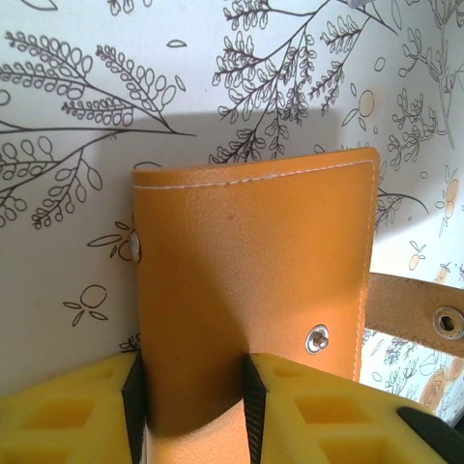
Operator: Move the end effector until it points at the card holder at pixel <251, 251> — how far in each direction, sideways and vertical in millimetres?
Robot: 13 millimeters right / 31 millimeters up
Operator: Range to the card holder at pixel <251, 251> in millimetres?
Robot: 85 millimeters
